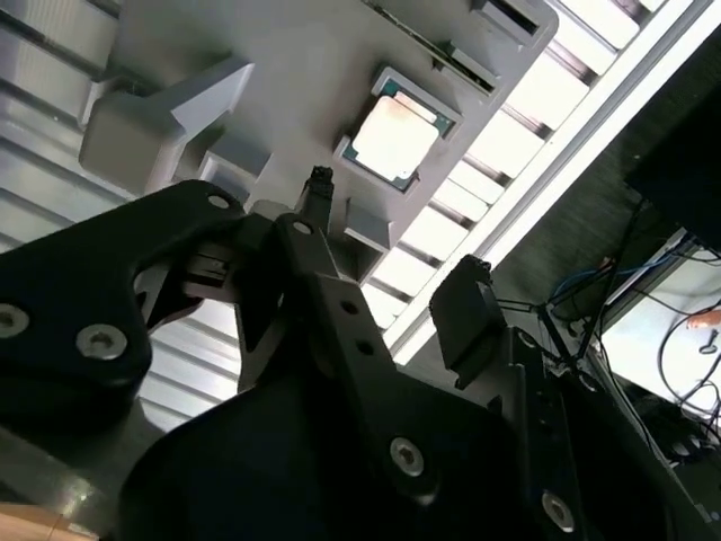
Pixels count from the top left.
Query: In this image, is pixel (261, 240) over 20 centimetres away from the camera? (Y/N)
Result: N
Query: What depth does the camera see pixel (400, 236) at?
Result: approx. 32.8 centimetres
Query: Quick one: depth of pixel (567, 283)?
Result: approx. 135.5 centimetres
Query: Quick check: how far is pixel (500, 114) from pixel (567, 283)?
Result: approx. 120.9 centimetres
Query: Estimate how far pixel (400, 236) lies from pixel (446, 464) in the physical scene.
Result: approx. 26.6 centimetres
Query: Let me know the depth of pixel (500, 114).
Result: approx. 28.5 centimetres
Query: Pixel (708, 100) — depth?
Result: approx. 105.3 centimetres
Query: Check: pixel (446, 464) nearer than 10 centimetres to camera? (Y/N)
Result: Y
